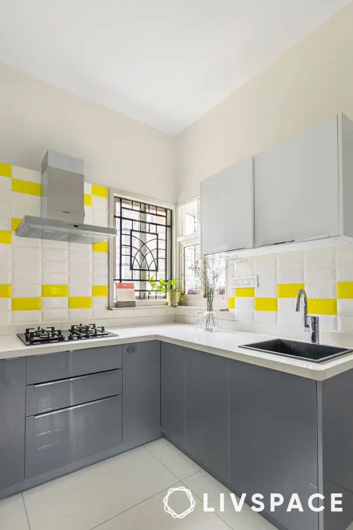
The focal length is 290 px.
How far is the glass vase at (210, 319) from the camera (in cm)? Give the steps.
Edge pixels: (210, 310), (210, 331)
Real span ~ 17.9 cm
Span in the image = 331 - 310 = 21 px
Distance = focal length * real span / span in the image = 290 * 17.9 / 21 = 247.2 cm
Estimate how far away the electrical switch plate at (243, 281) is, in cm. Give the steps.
Edge pixels: (233, 281), (257, 281)
Real span ~ 20.4 cm
Span in the image = 257 - 233 = 24 px
Distance = focal length * real span / span in the image = 290 * 20.4 / 24 = 246.5 cm
